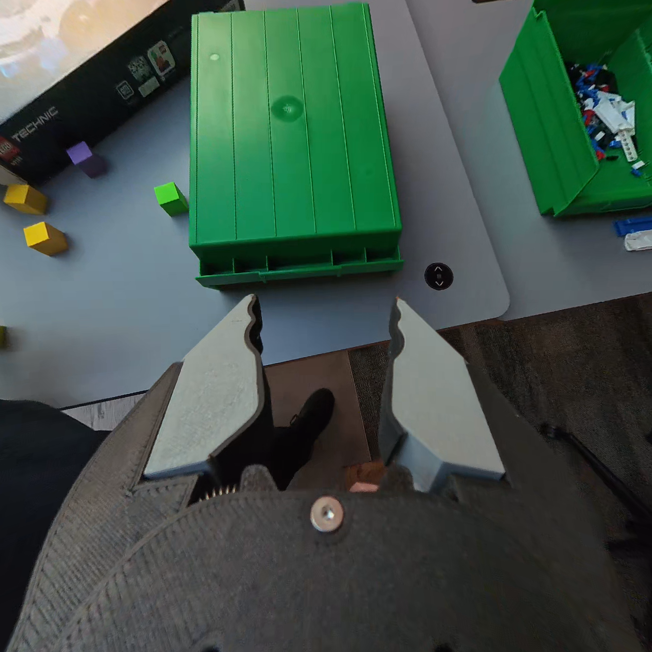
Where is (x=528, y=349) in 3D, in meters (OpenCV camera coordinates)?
(0.799, 0.093, 1.081)

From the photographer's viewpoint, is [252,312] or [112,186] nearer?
[252,312]

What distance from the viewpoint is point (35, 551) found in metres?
0.17

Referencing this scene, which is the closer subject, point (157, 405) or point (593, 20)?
point (157, 405)

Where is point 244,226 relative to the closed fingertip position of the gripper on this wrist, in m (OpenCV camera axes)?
(-0.071, -0.073, 0.086)

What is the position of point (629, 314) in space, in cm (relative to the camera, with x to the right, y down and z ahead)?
(123.3, -4.5, 111.1)

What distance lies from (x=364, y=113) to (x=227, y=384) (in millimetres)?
290

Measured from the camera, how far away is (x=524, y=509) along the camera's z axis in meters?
0.05

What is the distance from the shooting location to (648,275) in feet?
1.33

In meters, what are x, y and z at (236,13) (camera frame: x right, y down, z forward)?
(-0.094, -0.325, 0.285)

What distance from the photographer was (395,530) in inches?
1.87

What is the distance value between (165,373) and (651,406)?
1.63 meters

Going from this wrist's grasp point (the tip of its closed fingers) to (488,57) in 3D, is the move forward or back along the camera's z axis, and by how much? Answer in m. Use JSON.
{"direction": "forward", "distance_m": 0.324}

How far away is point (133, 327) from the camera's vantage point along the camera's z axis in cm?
32.6

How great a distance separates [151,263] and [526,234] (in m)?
0.53

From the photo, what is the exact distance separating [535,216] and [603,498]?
3.856 ft

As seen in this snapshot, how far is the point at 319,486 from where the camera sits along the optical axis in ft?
3.20

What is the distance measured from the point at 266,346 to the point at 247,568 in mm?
283

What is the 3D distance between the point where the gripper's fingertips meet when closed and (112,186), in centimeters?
39.2

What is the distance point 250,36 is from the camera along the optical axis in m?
0.28

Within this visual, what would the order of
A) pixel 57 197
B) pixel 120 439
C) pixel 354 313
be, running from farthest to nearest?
pixel 57 197 → pixel 354 313 → pixel 120 439

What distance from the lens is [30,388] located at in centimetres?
31.3

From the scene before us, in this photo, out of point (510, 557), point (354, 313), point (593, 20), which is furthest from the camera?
point (593, 20)

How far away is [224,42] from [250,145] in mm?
127

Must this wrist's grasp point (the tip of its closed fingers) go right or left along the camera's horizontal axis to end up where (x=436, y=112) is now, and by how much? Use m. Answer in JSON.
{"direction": "right", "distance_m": 0.155}

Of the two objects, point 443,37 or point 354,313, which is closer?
point 354,313

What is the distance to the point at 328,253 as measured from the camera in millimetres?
264
